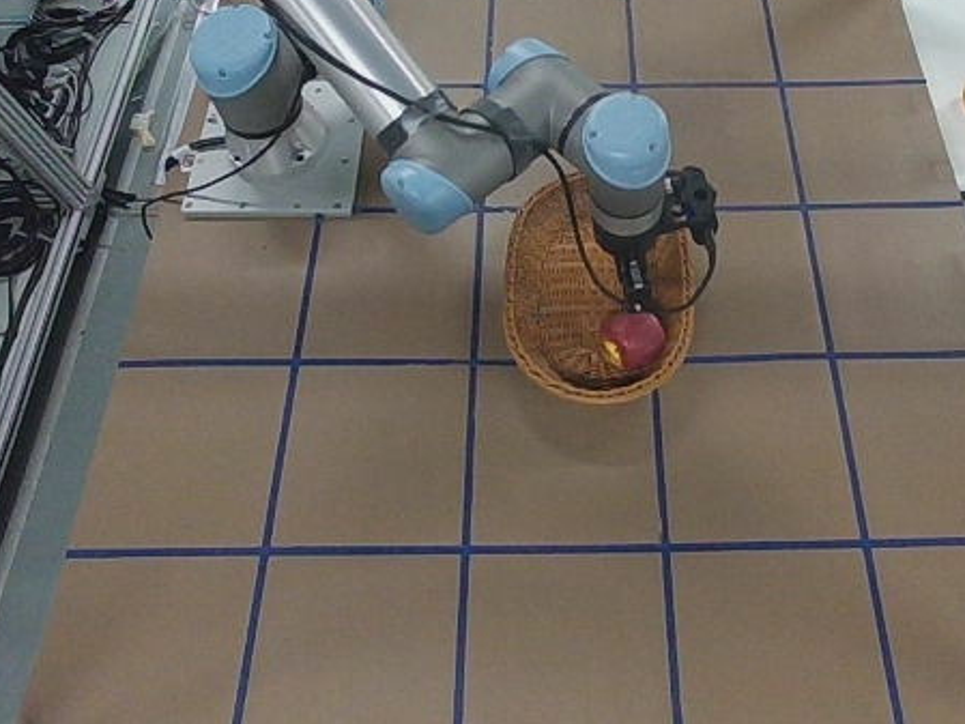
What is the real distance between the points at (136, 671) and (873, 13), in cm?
143.7
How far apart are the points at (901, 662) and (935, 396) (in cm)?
32.8
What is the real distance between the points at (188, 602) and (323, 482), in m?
0.195
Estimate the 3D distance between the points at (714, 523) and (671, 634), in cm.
13.6
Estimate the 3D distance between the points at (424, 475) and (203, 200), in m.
0.541
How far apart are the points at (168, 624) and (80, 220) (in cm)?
137.5
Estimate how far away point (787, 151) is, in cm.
122.9
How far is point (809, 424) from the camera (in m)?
1.018
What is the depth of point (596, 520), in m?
0.961
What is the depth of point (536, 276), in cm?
109.3
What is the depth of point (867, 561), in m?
0.933
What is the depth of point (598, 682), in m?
0.874
